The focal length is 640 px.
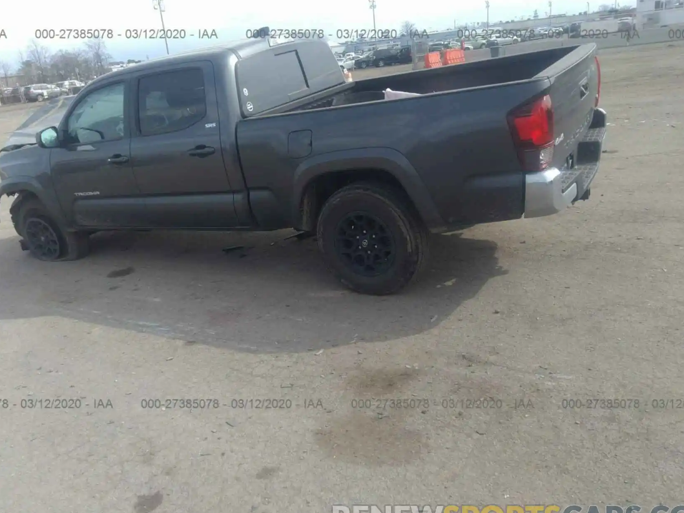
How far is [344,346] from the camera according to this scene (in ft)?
14.8

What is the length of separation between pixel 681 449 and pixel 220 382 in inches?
106

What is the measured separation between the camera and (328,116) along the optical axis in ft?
15.9

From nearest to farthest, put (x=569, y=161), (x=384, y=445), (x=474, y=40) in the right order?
(x=384, y=445) → (x=569, y=161) → (x=474, y=40)

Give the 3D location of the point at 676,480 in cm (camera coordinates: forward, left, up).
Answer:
(292, -152, -102)

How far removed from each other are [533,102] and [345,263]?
1922 millimetres

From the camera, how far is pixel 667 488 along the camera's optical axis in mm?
2887

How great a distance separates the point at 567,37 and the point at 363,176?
129 feet

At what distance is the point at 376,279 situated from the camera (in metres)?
5.12

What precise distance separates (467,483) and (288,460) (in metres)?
0.95

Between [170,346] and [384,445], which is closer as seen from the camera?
[384,445]

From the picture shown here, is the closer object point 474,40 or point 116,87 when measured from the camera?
point 116,87

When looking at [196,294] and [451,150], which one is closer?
[451,150]

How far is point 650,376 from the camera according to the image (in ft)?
12.1

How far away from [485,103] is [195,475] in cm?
292

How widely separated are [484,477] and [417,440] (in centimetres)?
45

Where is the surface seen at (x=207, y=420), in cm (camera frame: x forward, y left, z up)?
(384, 80, -98)

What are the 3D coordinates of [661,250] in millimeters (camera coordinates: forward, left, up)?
(5366, -2667, 52)

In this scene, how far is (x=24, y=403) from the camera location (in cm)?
428

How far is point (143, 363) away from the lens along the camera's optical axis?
4.61 m

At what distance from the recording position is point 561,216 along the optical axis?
6.52 metres

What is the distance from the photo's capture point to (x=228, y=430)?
3.73 m

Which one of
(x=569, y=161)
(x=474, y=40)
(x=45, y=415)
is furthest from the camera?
(x=474, y=40)
